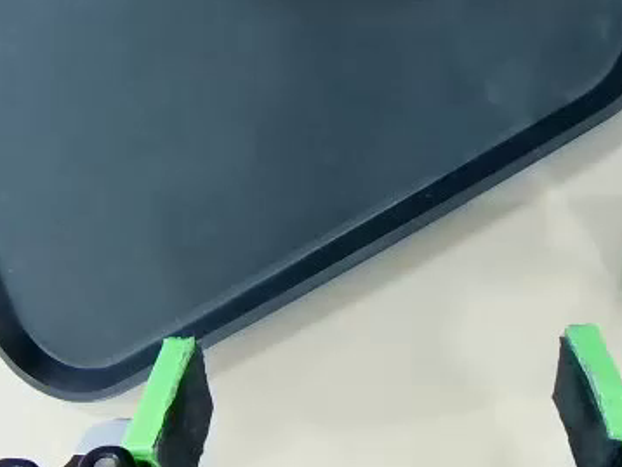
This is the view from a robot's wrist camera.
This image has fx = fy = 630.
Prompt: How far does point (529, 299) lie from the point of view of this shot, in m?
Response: 0.239 meters

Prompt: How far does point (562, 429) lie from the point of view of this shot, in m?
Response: 0.234 meters

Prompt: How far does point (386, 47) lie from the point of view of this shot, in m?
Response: 0.251 meters

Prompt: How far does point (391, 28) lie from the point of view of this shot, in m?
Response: 0.251 meters

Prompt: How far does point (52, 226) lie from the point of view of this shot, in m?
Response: 0.282 meters

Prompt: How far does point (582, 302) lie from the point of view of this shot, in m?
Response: 0.234 meters

